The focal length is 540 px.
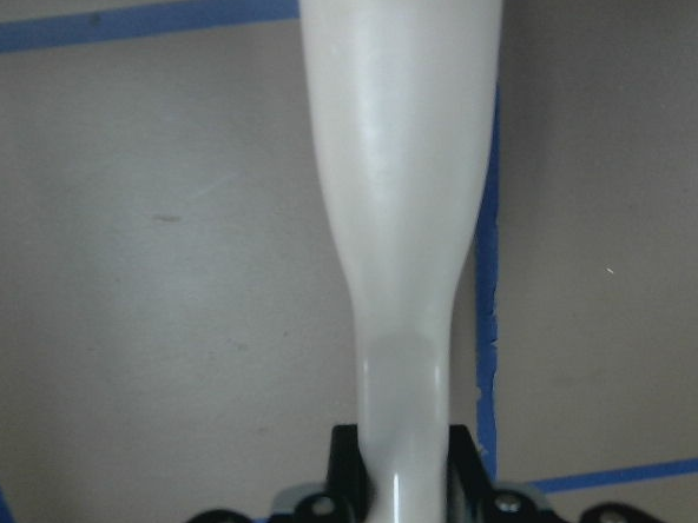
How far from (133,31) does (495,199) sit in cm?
14.8

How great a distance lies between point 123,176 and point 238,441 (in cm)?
13.0

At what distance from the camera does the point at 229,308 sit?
23.1 cm

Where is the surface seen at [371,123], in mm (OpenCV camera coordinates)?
(5, -31, 123)

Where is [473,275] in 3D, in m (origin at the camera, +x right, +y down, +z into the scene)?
(0.053, 0.006, 0.231)

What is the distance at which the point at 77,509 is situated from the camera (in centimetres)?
26.6

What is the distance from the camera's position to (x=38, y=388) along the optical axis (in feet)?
0.790

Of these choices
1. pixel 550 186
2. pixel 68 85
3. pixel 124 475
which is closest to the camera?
pixel 68 85

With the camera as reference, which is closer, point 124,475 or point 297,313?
point 297,313

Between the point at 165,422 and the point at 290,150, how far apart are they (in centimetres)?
13.7

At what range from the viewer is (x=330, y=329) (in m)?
0.237

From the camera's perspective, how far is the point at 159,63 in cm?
19.5

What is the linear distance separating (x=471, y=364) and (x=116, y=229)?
162mm

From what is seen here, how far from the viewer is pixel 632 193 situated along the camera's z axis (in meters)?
0.222

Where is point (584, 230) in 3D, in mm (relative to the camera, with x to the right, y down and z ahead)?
(99, -13, 227)

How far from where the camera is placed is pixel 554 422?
0.261m

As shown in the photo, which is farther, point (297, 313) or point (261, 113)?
point (297, 313)

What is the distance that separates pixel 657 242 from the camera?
9.06 inches

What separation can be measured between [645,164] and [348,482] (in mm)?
177

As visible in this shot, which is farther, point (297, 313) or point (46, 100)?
point (297, 313)

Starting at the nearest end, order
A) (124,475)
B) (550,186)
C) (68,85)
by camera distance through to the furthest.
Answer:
(68,85) → (550,186) → (124,475)

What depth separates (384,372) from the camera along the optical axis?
133 millimetres

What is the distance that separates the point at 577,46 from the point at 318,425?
0.193 meters
